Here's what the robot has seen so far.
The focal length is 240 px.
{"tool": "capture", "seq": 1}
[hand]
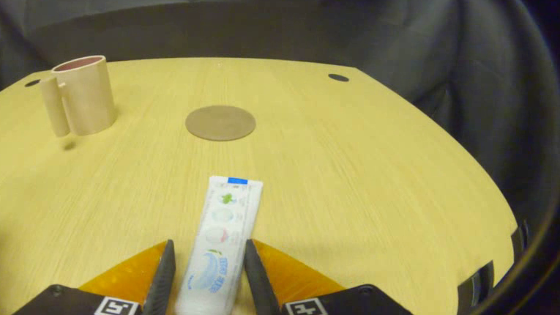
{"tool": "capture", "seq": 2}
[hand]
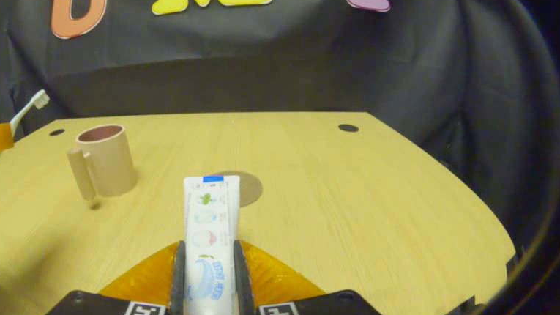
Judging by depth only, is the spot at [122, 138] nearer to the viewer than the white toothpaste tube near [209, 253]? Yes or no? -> no
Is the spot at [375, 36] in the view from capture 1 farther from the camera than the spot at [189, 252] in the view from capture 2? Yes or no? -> yes
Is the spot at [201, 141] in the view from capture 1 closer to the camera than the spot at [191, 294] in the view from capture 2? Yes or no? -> no
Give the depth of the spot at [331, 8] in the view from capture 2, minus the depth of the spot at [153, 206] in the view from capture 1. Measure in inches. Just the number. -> 13.7
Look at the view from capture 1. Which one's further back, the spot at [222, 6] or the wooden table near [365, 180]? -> spot at [222, 6]
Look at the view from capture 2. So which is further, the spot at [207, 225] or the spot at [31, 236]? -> spot at [31, 236]
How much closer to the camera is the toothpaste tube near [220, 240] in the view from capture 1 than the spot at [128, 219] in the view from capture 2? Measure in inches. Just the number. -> 3.8
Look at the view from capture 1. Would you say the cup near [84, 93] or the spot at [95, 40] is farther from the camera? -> spot at [95, 40]
